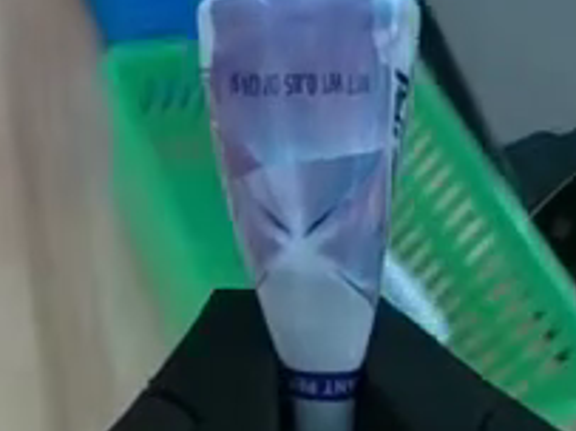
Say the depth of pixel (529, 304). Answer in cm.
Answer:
The depth is 28.6 cm.
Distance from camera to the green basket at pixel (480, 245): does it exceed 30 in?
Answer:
No
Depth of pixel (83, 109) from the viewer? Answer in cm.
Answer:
Somewhere near 34.1 cm.
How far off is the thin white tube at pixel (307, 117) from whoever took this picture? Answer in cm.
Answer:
Somewhere near 8.7 cm.
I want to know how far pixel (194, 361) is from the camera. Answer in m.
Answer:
Close to 0.081 m.
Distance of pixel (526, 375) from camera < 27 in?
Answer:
Yes
